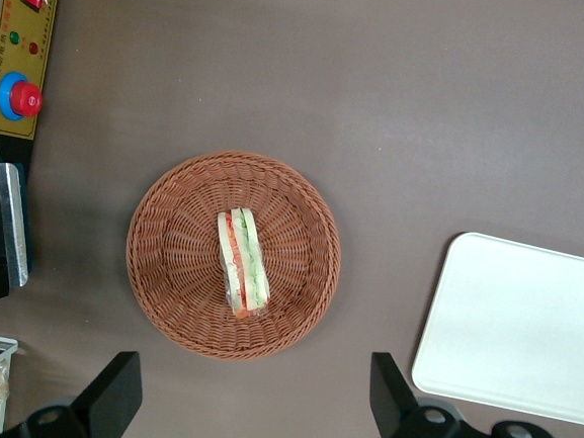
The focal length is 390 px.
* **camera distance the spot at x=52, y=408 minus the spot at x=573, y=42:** -46.2 cm.
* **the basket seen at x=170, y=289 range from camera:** 58.0 cm.
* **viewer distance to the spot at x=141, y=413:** 61.4 cm.
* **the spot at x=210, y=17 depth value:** 55.2 cm.
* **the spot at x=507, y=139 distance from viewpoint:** 58.1 cm.
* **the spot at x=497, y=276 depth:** 60.0 cm.
